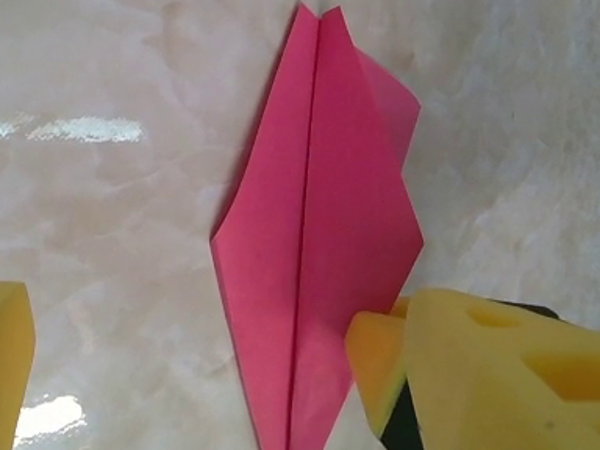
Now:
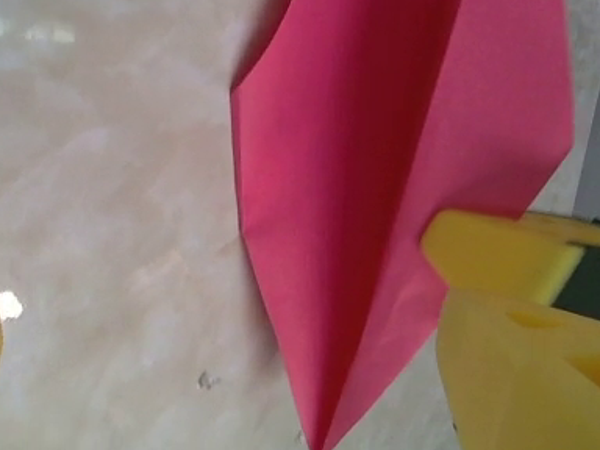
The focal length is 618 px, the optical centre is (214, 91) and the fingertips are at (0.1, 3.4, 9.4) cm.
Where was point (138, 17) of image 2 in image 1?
[122, 195]
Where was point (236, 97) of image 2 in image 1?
[215, 245]
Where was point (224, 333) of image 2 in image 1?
[222, 446]
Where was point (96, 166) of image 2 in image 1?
[94, 313]
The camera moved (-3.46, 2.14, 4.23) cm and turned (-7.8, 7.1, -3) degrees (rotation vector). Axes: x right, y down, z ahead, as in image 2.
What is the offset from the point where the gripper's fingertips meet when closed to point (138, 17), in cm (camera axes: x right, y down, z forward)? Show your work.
Match in image 1: (122, 195)
Lens distortion: small
Without the rotation = (122, 195) rotated by (7.8, -7.1, 3) degrees = (40, 104)
Shift in x = 40 − 138 = -98 px
Pixels from centre = 40 − 214 = -174 px
Depth = (focal length × move right − pixels from centre × move ahead) ÷ shift = (618 × (-3.46) − (-174) × 4.23) ÷ (-98) = (-2138.28 − (-736.02)) ÷ (-98) = -1402.26 ÷ (-98) = 14.3 cm
Right of the camera = (x − centre x) × depth ÷ focal length = (138 − 214) × 14.3 ÷ 618 = -1.8 cm
Down from the camera = (y − centre y) × depth ÷ focal length = (17 − 91) × 14.3 ÷ 618 = -1.7 cm
From the fingertips = (right, down, depth) − fingertips = (-1.8, -1.7, 14.3) − (0.1, 3.4, 9.4) = (-1.9, -5.1, 4.9) cm
If I closed now, would that point be between the fingertips? no
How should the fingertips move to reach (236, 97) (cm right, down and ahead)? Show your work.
Match in image 1: (215, 245)
Lens distortion: small
Without the rotation = (215, 245) rotated by (7.8, -7.1, 3) degrees = (133, 157)
Shift in x = 133 − 236 = -103 px
Pixels from centre = 133 − 214 = -81 px
Depth = (focal length × move right − pixels from centre × move ahead) ÷ shift = (618 × (-3.46) − (-81) × 4.23) ÷ (-103) = (-2138.28 − (-342.63)) ÷ (-103) = -1795.65 ÷ (-103) = 17.4 cm
Right of the camera = (x − centre x) × depth ÷ focal length = (236 − 214) × 17.4 ÷ 618 = 0.6 cm
Down from the camera = (y − centre y) × depth ÷ focal length = (97 − 91) × 17.4 ÷ 618 = 0.2 cm
From the fingertips = (right, down, depth) − fingertips = (0.6, 0.2, 17.4) − (0.1, 3.4, 9.4) = (0.5, -3.2, 8.0) cm
If I closed now, would that point be between the fingertips? no
